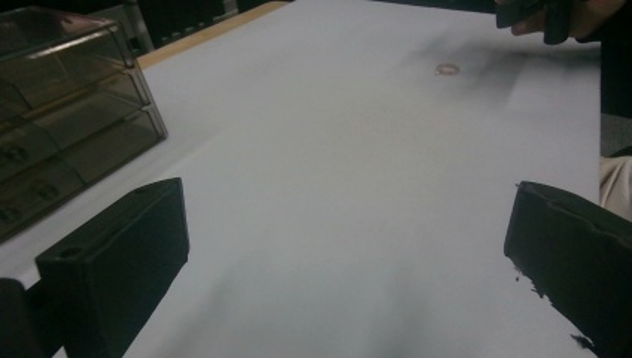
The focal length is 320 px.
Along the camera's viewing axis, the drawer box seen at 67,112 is 23.2cm out.
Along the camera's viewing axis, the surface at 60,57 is 21.8cm out.
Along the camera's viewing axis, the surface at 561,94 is 33.9cm out.
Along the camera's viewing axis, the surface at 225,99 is 36.0cm out.
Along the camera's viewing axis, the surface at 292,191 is 25.0cm out.
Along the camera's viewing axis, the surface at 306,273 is 19.8cm out.
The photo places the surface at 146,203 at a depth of 7.4cm.
